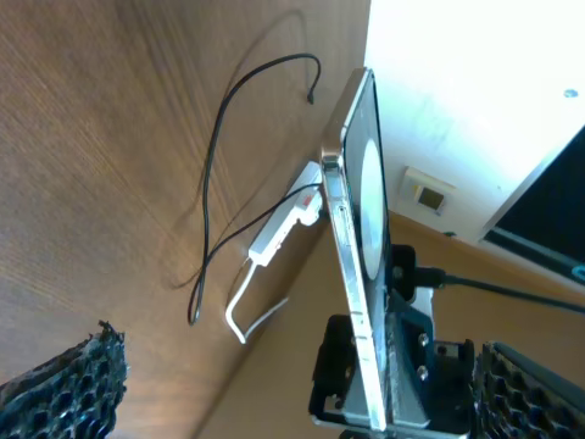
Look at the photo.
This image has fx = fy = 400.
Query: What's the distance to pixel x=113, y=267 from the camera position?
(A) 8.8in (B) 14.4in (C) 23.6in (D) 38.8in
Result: (B)
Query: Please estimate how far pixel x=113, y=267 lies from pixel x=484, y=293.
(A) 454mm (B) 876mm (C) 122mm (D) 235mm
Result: (B)
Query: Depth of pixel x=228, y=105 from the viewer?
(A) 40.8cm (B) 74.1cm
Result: (A)
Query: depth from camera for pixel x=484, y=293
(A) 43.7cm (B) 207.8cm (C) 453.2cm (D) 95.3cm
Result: (D)
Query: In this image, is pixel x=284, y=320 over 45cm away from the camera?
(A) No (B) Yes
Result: (B)
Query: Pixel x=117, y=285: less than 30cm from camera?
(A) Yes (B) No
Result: (B)
